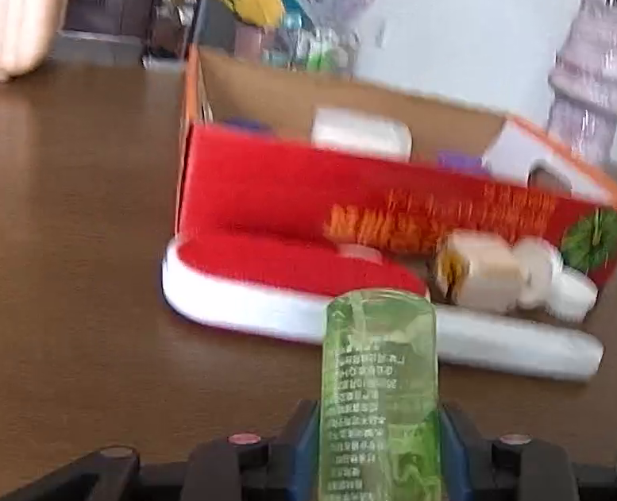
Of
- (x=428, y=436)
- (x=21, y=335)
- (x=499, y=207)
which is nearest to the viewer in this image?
(x=428, y=436)

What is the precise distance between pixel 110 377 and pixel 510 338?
191 millimetres

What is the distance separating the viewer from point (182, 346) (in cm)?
25.8

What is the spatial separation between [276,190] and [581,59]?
0.569m

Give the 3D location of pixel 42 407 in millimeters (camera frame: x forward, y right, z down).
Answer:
(206, -103, 59)

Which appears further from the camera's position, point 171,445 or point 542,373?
point 542,373

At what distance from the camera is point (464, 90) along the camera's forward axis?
4.845 ft

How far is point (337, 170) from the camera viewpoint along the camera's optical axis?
328 millimetres

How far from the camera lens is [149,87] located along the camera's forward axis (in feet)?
2.025

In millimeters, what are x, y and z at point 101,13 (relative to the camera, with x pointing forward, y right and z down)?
(4287, -1696, -1882)

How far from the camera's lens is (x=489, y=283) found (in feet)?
1.095

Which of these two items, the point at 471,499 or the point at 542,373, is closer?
the point at 471,499

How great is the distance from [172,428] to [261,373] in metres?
0.053

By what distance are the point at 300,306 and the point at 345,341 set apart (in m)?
0.121

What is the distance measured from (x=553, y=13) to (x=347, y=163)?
1079 millimetres

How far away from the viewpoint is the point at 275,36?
2383mm

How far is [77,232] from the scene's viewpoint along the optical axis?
0.322m

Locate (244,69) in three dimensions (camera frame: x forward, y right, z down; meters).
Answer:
(0.512, -0.060, -0.161)

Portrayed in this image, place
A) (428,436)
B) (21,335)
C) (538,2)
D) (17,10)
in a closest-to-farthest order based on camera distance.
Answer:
1. (428,436)
2. (21,335)
3. (17,10)
4. (538,2)

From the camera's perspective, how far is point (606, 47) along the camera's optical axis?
66.8 cm

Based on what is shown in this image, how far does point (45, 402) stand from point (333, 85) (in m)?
0.404

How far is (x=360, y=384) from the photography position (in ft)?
0.448

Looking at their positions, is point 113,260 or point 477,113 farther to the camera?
point 477,113
